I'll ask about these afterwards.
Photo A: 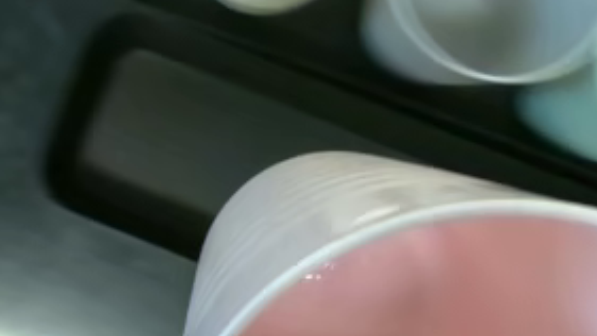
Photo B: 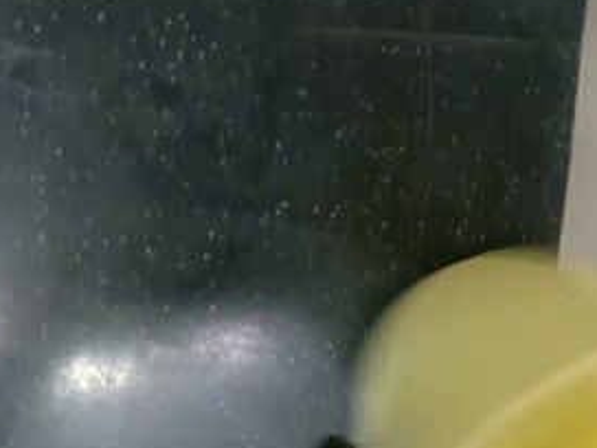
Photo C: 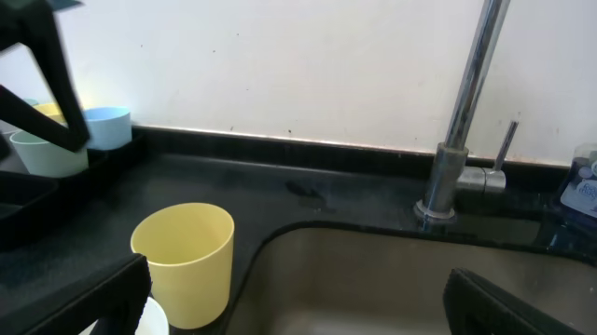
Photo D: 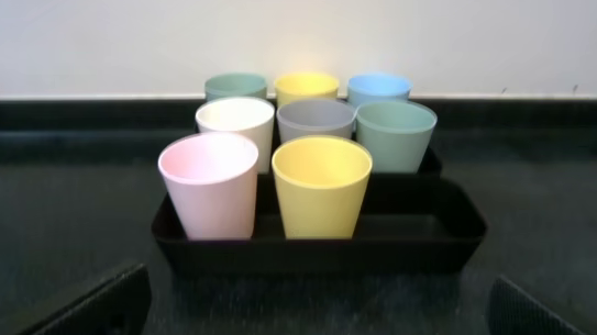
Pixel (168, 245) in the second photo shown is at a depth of 14 cm.
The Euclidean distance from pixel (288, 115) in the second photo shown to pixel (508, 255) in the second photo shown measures 6 cm.
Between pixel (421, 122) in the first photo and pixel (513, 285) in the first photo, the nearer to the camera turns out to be pixel (513, 285) in the first photo.
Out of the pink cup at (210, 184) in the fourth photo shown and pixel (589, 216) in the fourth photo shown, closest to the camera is the pink cup at (210, 184) in the fourth photo shown.
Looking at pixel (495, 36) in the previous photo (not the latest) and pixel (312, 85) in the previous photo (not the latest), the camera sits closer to pixel (495, 36) in the previous photo (not the latest).
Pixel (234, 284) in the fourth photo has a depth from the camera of 28 cm.
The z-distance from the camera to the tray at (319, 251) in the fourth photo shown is 27 cm.
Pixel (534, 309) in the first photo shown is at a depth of 13 cm.
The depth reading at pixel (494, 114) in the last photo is 49 cm.
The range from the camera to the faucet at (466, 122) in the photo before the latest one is 36 cm.
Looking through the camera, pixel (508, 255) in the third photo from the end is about 15 cm away.
